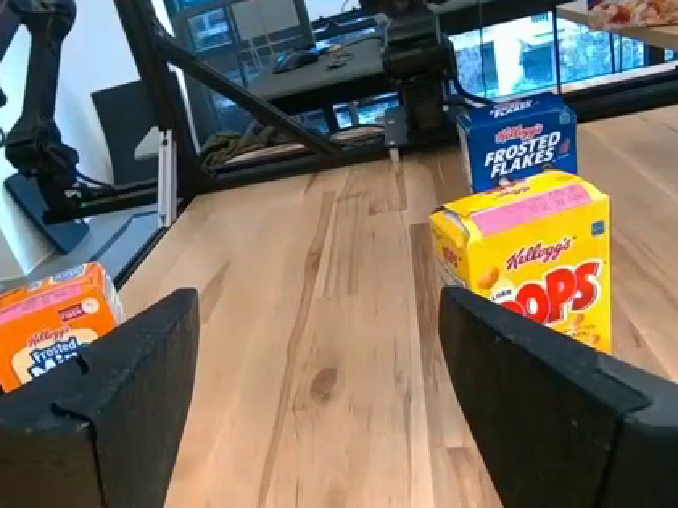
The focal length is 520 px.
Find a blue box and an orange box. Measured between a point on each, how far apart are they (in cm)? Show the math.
Blue box: pixel (517, 134), depth ≈ 37.4 cm
Orange box: pixel (45, 316), depth ≈ 29.5 cm
Difference across the image ≈ 32.5 cm
Depth difference = 37.4 - 29.5 = 7.9 cm
Distance = √(difference across the image² + depth difference²) = √(32.5² + 7.9²) = 33.4 cm
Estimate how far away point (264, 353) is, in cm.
40.3
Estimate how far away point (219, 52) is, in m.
1.892
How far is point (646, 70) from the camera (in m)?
0.704
